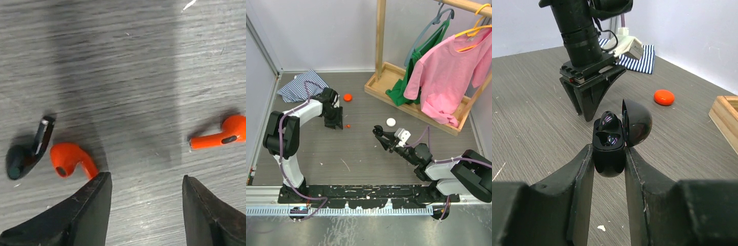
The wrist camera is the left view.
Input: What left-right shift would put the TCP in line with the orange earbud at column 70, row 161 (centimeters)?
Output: 3.4 cm left.
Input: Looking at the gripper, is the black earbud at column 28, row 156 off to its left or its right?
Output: Left.
